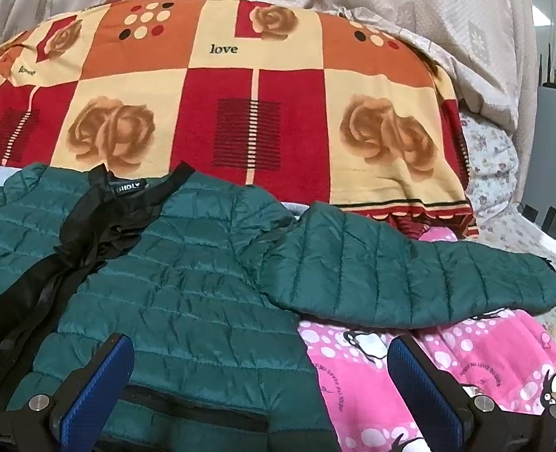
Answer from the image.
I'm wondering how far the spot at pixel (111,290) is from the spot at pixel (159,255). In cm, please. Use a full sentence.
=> The vector from the spot at pixel (159,255) to the spot at pixel (111,290) has a length of 9.8 centimeters.
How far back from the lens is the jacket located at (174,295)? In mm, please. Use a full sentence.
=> From where the picture was taken, the jacket located at (174,295) is about 253 millimeters away.
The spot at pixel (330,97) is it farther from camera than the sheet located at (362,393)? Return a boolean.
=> true
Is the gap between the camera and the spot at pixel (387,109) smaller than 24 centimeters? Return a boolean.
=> false
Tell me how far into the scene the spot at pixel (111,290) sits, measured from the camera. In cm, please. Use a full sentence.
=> The camera is separated from the spot at pixel (111,290) by 23.2 centimeters.
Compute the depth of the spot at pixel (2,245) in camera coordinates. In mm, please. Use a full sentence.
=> From the lens, the spot at pixel (2,245) is about 243 millimeters away.
